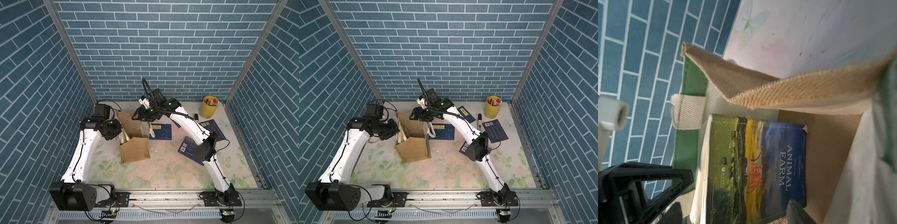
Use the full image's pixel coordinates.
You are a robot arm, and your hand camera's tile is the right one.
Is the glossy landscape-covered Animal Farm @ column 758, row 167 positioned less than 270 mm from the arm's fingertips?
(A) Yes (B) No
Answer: A
